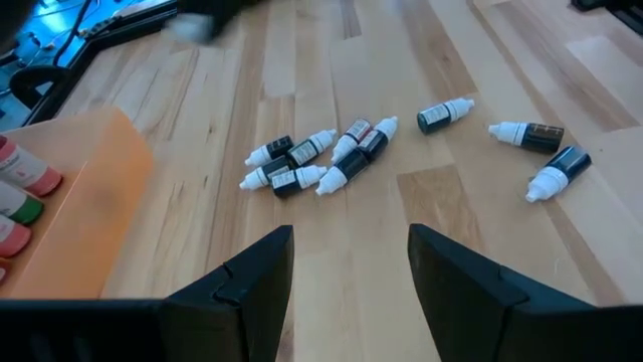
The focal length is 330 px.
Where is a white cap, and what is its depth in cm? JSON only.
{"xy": [334, 180], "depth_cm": 26.3}
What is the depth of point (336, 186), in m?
0.264
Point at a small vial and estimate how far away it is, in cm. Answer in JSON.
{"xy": [570, 162], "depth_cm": 21.4}
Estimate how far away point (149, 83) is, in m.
0.484
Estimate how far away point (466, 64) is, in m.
0.323
